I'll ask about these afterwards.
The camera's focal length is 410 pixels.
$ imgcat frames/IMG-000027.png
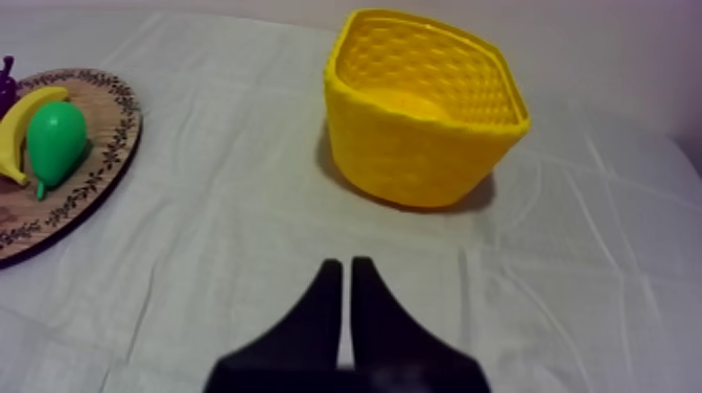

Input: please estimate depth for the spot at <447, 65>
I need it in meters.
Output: It's 0.472 meters away.
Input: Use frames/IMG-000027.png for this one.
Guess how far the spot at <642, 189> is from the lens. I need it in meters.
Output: Roughly 0.499 meters from the viewpoint.
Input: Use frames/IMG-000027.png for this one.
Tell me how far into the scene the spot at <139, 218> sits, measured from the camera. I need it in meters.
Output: I'd say 0.306 meters.
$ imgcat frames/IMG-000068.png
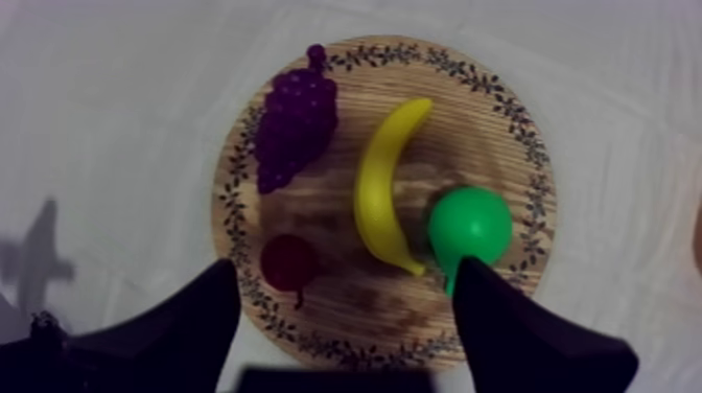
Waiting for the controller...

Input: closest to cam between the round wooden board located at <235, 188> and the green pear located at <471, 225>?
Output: Closer: the green pear
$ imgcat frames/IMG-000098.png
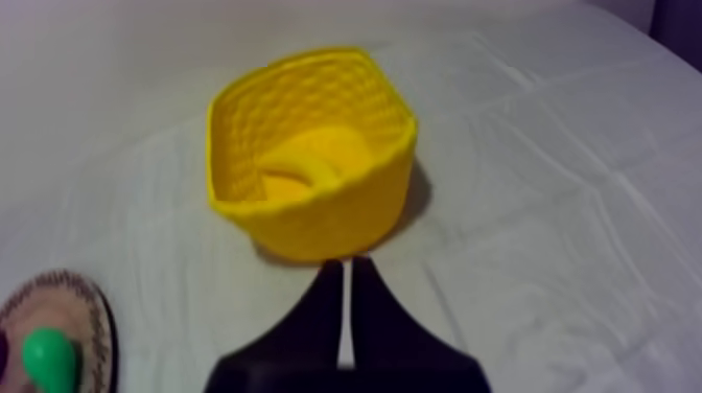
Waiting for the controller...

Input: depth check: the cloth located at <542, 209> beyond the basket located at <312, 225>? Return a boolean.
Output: true
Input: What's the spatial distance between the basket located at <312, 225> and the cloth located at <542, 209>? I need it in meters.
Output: The distance is about 0.222 meters.
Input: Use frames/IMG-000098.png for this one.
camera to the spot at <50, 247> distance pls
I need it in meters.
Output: It's about 0.461 meters away.
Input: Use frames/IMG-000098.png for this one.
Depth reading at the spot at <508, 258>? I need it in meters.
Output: Its depth is about 0.343 meters.
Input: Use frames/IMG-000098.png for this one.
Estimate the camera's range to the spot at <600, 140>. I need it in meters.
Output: Depth: 0.417 meters.
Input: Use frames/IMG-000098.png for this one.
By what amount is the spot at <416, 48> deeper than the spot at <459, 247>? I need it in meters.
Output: Roughly 0.243 meters farther from the camera.
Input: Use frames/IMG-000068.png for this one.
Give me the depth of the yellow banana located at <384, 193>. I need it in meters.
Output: It's about 0.320 meters away.
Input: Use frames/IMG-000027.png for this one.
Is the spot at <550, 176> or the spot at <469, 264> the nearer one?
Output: The spot at <469, 264> is closer to the camera.
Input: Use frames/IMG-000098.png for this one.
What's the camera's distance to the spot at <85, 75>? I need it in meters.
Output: 0.480 meters from the camera.
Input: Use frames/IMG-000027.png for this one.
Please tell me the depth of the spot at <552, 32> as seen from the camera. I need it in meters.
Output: Roughly 0.583 meters.
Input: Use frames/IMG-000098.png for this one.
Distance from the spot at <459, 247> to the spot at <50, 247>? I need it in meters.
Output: They're about 0.553 meters apart.
